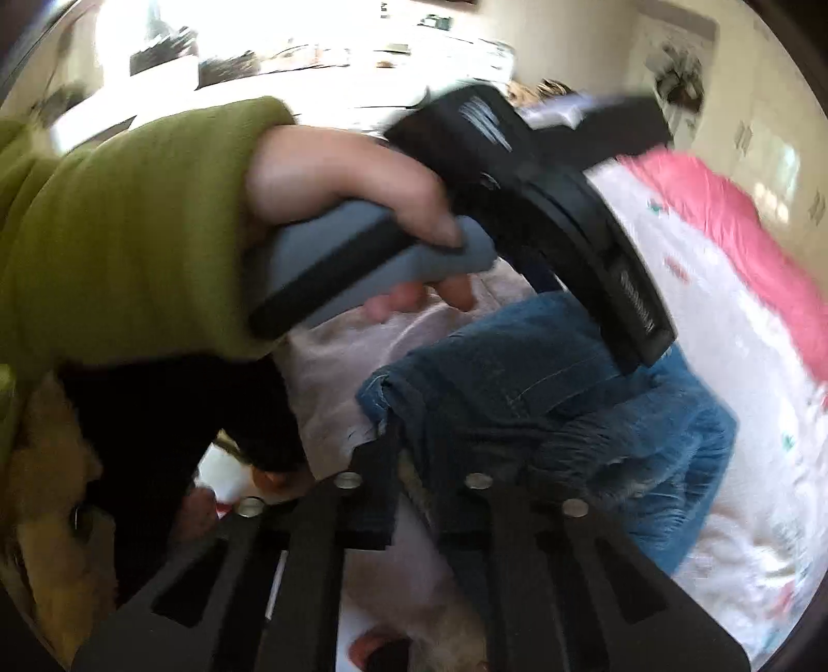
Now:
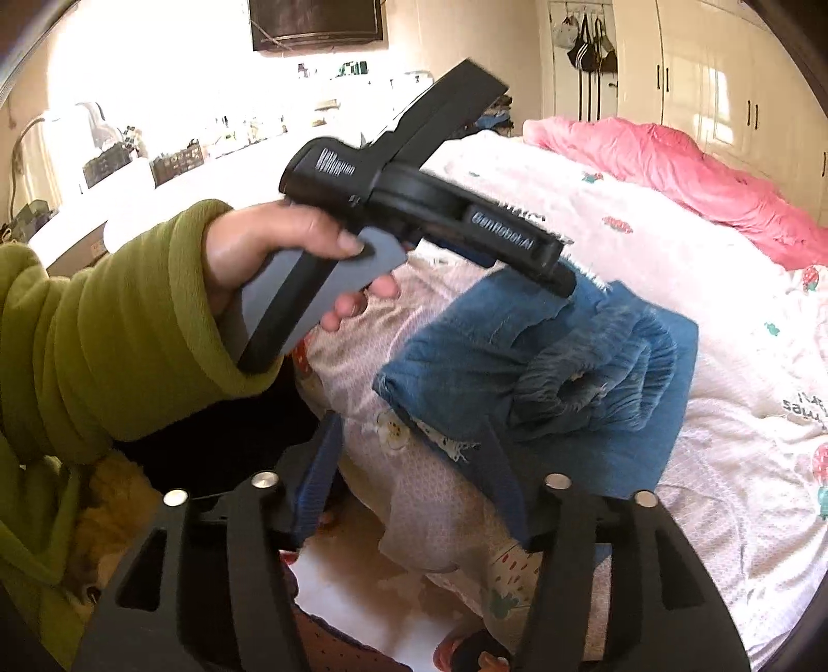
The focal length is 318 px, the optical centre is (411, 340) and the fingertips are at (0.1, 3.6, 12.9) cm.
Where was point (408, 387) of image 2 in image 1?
[416, 417]
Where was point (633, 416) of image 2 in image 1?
[664, 535]
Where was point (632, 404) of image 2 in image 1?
[669, 520]
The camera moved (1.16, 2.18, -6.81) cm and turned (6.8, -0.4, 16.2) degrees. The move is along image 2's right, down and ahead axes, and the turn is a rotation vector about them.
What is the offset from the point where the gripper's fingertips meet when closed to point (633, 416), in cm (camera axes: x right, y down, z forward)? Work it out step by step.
In image 1: (664, 535)
Lens distortion: too large to triangulate
Depth ≈ 15.7 cm
Right of the camera ≈ 13.7 cm
Down from the camera ≈ 4.7 cm
From the fingertips = (right, down, depth) − fingertips = (13.7, 4.7, 15.7) − (0.1, 3.6, 12.9) = (13.6, 1.1, 2.8) cm
Between the fingers? no
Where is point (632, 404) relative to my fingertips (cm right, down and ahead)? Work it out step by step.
In image 1: (669, 520)
Lens distortion: too large to triangulate
Depth ≈ 15.5 cm
Right of the camera ≈ 13.4 cm
Down from the camera ≈ 3.9 cm
From the fingertips = (right, down, depth) − fingertips = (13.4, 3.9, 15.5) − (0.1, 3.6, 12.9) = (13.3, 0.3, 2.6) cm
Between the fingers? no
